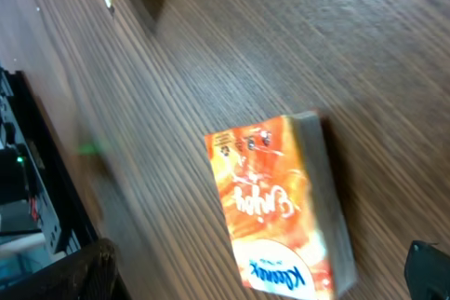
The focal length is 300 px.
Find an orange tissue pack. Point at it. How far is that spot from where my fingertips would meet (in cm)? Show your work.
Where the fingertips would meet: at (260, 254), depth ≈ 9.5 cm
Orange tissue pack: at (267, 155), depth ≈ 11.5 cm
Forward = object depth − fingertip depth = 11.5 − 9.5 = 2.0 cm
Right of the fingertips ≈ 0.3 cm
Down from the fingertips ≈ -3.1 cm
Total distance = √(forward² + right² + down²) = √(2.0² + 0.3² + (-3.1)²) = 3.7 cm
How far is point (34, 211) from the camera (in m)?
0.34
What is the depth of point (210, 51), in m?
0.17
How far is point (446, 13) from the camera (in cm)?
9.7
